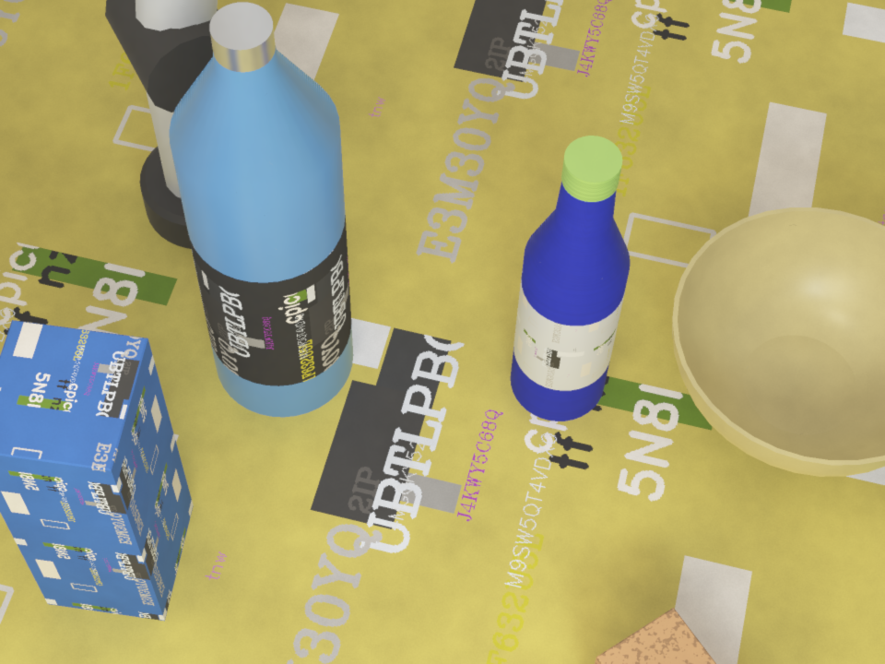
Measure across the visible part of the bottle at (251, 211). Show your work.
True span ≈ 8.6 cm
Opposite edges: (186, 225), (343, 193)
Span in the image = √((343 - 186)² + (225 - 193)²) = 160 px
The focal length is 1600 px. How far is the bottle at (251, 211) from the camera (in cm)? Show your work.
Depth = focal length · true span / span in the image = 1600 · 8.6 / 160 = 86.0 cm
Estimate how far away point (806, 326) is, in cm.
103.7
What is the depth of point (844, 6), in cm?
118.9
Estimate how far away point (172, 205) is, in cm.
104.2
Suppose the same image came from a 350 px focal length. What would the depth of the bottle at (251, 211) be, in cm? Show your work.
Depth = focal length · true span / span in the image = 350 · 8.6 / 160 = 18.8 cm
